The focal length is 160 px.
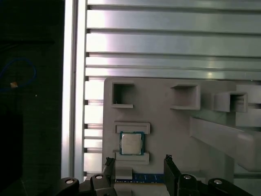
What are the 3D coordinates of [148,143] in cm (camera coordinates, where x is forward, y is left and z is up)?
(26.4, -2.9, -7.2)

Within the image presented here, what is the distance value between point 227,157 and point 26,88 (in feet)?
4.12

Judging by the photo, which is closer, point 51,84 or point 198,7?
point 198,7

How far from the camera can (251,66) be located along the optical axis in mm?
273

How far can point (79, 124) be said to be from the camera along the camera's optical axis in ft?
0.89

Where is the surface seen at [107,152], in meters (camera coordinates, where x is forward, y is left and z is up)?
(0.263, 0.038, -0.086)

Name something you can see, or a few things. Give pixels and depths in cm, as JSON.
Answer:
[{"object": "cpu", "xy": [131, 143], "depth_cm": 25.0}]

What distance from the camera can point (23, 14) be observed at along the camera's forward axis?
1.12m

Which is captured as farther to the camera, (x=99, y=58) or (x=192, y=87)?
(x=99, y=58)

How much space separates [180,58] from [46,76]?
109.8cm

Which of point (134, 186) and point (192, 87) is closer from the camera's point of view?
point (192, 87)

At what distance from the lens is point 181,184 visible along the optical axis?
0.10m

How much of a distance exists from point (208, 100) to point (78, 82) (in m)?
0.22

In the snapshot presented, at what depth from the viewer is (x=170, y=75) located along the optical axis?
272mm

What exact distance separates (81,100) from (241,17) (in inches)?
12.07

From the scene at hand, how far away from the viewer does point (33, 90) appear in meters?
1.13

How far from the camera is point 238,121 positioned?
0.27 m

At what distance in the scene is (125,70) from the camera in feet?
0.89
